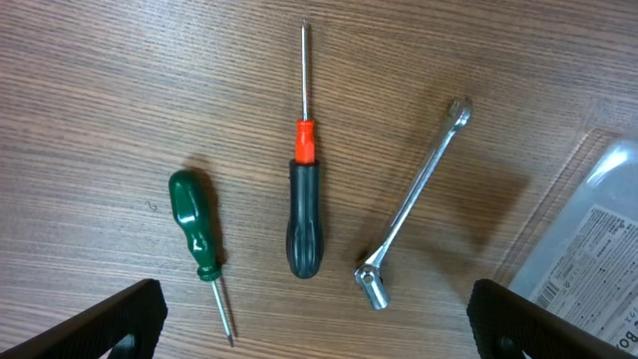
real distance pixel [581, 186] to pixel [595, 245]: 1.9 in
real distance pixel [462, 86] to pixel [261, 328]: 8.3 in
real distance pixel [83, 110] to pixel [459, 174]: 8.8 in
